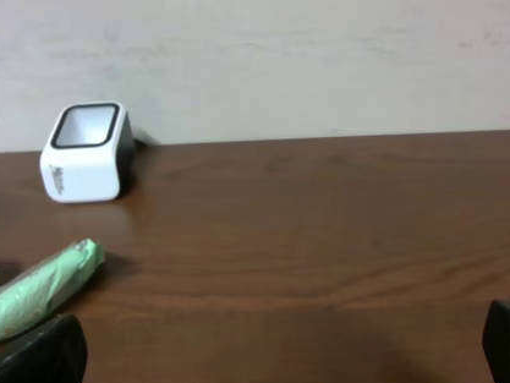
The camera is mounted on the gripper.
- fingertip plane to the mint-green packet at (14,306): 16 centimetres.
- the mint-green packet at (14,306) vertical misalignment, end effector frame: 12 centimetres down.
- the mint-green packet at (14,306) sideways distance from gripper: 19 centimetres to the left.
